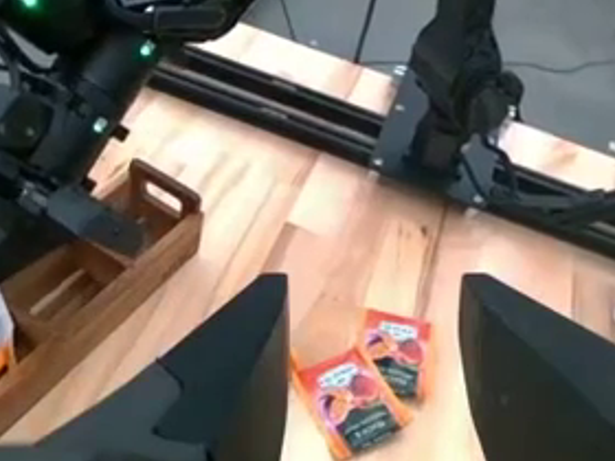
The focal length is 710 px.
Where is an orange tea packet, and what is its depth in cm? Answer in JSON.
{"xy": [359, 411], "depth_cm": 53.0}
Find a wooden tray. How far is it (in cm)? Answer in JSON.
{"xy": [60, 334], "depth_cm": 47.7}
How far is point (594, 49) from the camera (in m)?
2.99
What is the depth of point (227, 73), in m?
0.80
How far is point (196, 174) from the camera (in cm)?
68.9
